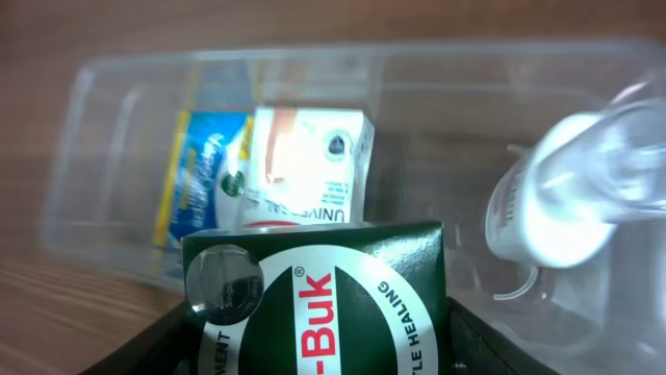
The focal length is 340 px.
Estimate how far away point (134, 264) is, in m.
0.308
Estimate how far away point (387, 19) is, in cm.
27.6
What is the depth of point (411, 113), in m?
0.254
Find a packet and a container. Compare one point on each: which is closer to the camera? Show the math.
Packet: pixel (319, 296), depth ≈ 7.8 cm
Container: pixel (459, 100), depth ≈ 24.5 cm
Comparison: 7.8 < 24.5
Answer: packet
